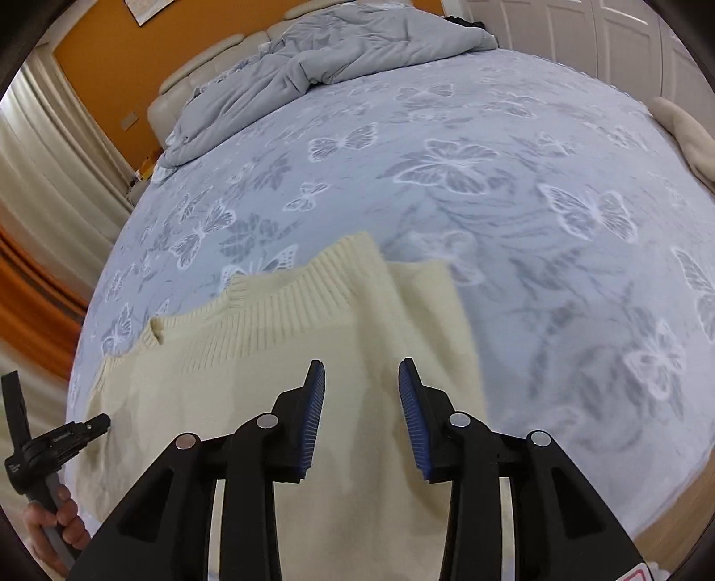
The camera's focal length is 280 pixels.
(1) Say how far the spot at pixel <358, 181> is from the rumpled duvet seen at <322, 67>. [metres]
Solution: 0.715 metres
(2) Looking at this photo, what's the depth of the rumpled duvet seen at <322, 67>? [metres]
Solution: 0.664 metres
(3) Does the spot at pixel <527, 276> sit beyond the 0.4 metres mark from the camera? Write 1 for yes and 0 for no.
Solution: 0
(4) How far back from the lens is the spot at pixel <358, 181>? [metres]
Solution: 0.324 metres
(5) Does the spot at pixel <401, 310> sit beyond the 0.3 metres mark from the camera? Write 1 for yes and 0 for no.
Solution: 0
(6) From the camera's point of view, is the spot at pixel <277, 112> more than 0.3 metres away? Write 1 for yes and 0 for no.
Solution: 1
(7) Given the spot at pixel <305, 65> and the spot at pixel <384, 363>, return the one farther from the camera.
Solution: the spot at pixel <305, 65>
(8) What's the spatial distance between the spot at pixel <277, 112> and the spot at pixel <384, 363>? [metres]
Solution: 0.895 metres
